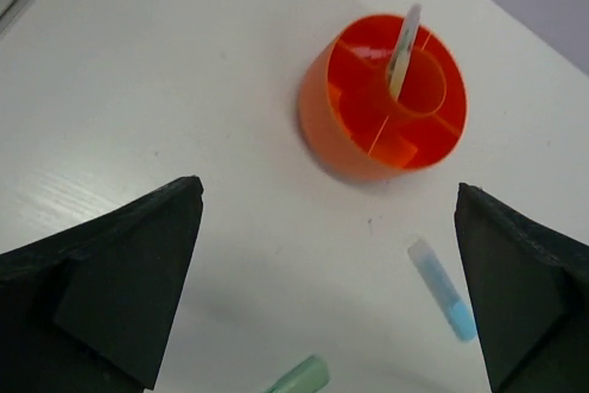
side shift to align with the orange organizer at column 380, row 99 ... Right by 3 cm
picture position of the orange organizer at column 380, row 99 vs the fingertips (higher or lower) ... Higher
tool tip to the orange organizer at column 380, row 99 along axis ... 20 cm
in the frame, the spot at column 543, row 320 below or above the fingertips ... Below
